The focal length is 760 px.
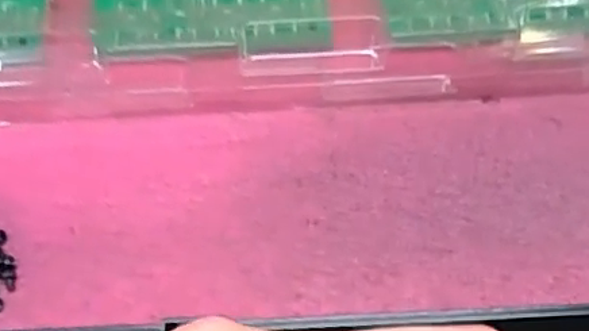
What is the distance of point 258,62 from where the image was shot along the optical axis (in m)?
0.28

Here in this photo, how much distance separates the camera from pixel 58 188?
10.53 inches

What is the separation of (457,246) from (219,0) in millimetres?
136

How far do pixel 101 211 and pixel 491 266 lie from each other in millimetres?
133

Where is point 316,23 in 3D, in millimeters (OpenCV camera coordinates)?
(9, -56, 307)

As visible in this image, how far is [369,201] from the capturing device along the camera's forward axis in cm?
26.9

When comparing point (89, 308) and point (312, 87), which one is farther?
point (312, 87)

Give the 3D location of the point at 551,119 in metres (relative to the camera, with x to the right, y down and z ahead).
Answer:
(0.096, -0.017, 0.290)

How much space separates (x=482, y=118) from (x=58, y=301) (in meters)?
0.17

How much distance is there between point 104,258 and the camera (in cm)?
25.2

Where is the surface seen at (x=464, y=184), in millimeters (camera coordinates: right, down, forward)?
(60, 7, 275)

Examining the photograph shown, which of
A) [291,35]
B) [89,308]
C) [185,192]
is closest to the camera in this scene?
[89,308]

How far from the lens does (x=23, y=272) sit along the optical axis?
248 millimetres

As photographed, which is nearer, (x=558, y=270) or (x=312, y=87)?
(x=558, y=270)

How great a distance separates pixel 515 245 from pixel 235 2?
0.471ft

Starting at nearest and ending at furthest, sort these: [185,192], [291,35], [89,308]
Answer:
[89,308]
[185,192]
[291,35]

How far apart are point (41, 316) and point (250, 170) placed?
3.45 inches

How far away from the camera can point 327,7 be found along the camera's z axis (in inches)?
12.22

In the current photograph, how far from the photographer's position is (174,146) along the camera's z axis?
0.912 feet

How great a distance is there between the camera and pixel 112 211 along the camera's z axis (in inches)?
10.32

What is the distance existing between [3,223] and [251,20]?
0.404 ft

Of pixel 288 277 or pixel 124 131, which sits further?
pixel 124 131

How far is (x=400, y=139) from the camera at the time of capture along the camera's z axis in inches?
11.20
